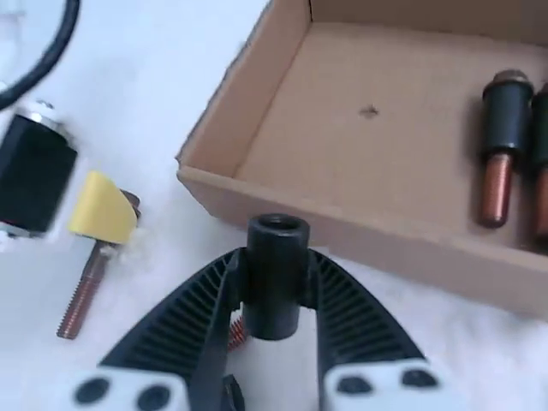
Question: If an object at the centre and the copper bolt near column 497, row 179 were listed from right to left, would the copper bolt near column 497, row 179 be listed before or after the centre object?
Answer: before

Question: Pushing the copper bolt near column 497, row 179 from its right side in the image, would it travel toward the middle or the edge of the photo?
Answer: the middle

